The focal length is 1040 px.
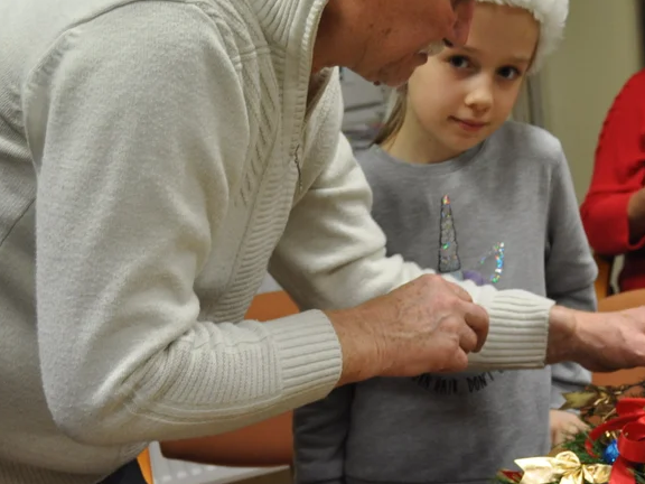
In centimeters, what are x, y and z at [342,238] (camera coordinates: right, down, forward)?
(2, 0, 128)

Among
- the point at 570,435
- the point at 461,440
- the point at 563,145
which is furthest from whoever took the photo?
the point at 563,145

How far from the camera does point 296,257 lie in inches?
51.2

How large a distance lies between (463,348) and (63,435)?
41 centimetres

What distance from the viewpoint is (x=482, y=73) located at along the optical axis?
4.52ft

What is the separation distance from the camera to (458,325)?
1.06 m

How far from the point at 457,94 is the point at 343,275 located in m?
0.29

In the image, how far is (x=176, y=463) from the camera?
10.1 ft

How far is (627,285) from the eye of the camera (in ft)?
8.04

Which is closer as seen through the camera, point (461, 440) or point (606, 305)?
point (461, 440)

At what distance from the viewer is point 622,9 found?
326cm

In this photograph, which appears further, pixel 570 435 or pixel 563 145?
pixel 563 145

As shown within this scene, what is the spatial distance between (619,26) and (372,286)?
2.31 meters

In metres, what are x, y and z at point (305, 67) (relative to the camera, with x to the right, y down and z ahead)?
(-0.02, -0.16, 0.99)

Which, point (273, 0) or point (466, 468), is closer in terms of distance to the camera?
point (273, 0)

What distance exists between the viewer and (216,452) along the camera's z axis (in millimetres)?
2018

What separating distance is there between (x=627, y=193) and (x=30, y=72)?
175cm

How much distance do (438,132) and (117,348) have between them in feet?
2.22

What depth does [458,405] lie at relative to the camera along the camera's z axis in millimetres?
1383

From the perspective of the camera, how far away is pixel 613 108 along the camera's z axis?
8.16 feet

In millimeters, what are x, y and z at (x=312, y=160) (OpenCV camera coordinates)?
(-10, -94, 1217)

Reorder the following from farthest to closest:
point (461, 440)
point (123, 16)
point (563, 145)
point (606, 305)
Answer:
point (563, 145) → point (606, 305) → point (461, 440) → point (123, 16)

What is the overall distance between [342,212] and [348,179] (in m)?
0.04
